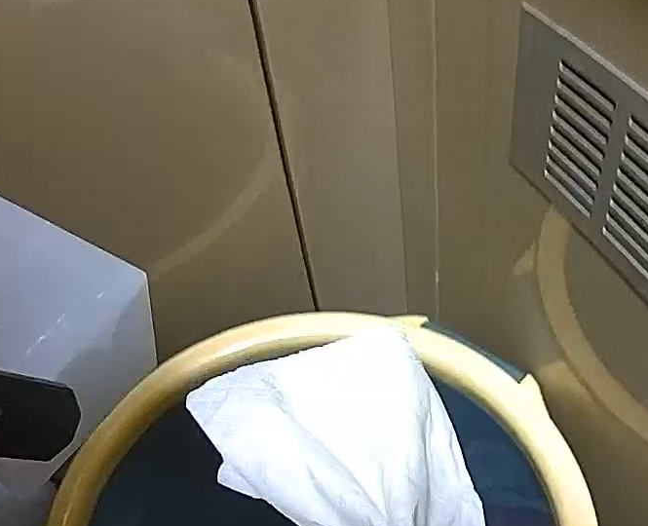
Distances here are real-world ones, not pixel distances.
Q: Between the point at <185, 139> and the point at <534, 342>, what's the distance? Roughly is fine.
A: about 21 centimetres
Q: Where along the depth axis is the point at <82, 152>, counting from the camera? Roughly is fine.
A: about 34 centimetres
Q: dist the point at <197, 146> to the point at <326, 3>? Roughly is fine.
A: about 10 centimetres
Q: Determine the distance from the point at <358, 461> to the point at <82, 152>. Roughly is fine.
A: about 24 centimetres
